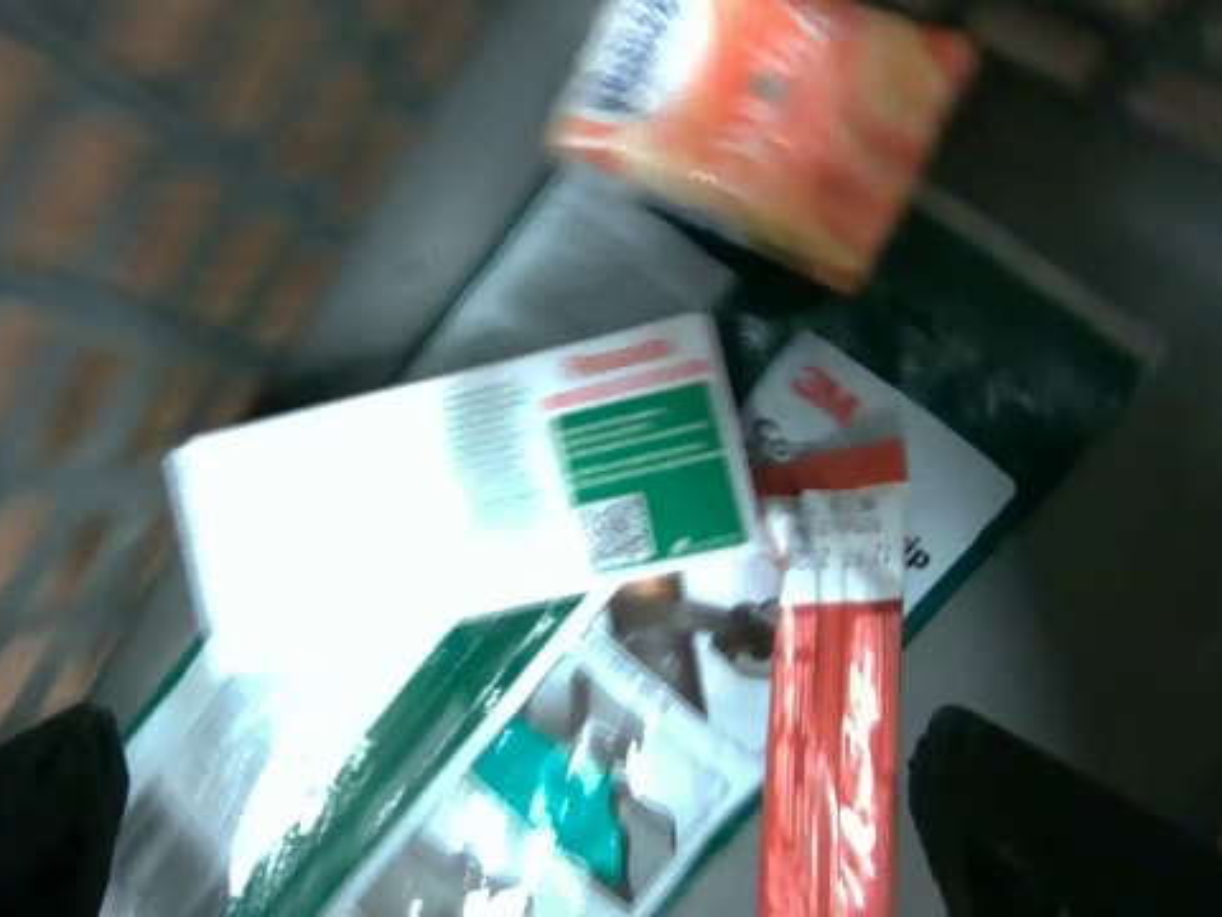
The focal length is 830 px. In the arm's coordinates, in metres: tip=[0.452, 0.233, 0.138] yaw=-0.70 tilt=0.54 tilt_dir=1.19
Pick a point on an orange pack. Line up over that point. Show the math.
Orange pack: at (762, 105)
Going straight down, the gripper lands at: (583, 625)
Gap right in the image ≈ 0.039 m
Gap up in the image ≈ 0.111 m
Image right, in the arm's axes = (cos(yaw), sin(yaw)) = (cos(-0.70), sin(-0.70)) = (0.765, -0.644)
Image up, in the arm's axes = (-sin(yaw), cos(yaw)) = (0.644, 0.765)
Move = gap right × image right + gap up × image up = 0.039 × (0.765, -0.644) + 0.111 × (0.644, 0.765) = (0.101, 0.060) m
Target = tip + move = (0.452, 0.233) + (0.101, 0.060) = (0.553, 0.293) m
Length of the move = √(0.101² + 0.060²) = 0.117 m
Already lined up (within 0.02 m)? 0.117 ≥ 0.02, so no
